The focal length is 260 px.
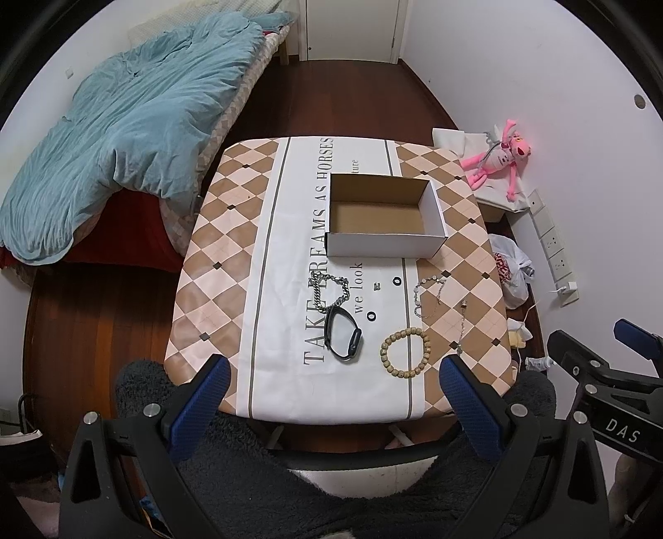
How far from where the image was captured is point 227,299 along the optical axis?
373mm

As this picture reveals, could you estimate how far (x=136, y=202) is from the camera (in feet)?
1.430

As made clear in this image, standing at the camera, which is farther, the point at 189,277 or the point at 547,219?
the point at 547,219

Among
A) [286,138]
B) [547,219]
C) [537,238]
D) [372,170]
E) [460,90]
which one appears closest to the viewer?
[372,170]

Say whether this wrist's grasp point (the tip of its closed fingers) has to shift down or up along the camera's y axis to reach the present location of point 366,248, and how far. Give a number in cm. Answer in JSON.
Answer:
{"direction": "up", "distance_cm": 8.5}

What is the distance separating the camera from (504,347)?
0.350m

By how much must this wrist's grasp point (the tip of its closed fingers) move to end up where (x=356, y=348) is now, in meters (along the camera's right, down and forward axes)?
(0.031, 0.055, 0.206)

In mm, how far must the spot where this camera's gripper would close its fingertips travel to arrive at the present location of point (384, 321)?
250

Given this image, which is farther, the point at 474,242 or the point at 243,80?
the point at 243,80

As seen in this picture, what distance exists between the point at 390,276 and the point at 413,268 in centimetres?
4.3

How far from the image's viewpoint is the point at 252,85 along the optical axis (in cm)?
74.6

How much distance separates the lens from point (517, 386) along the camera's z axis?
13.65 inches

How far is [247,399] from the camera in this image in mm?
318

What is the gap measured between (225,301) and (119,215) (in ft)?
1.427

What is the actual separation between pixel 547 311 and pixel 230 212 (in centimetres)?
105.0

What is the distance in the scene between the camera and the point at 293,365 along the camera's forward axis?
340mm

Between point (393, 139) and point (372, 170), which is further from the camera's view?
point (393, 139)

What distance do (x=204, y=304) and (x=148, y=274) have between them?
75.1 cm

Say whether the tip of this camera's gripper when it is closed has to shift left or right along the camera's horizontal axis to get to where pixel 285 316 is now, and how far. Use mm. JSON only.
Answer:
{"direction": "left", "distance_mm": 71}

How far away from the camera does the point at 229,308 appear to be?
36.9cm

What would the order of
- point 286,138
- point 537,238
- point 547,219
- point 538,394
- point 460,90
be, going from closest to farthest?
point 538,394 → point 286,138 → point 547,219 → point 537,238 → point 460,90

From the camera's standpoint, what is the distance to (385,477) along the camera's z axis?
11.47 inches

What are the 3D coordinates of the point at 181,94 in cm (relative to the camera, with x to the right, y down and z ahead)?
(-38.1, -46.9, 41.9)

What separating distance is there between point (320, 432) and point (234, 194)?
682 millimetres

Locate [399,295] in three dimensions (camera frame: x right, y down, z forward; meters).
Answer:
(0.102, 0.022, 0.384)

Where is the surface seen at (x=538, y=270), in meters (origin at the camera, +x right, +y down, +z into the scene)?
(0.788, -0.041, 0.741)
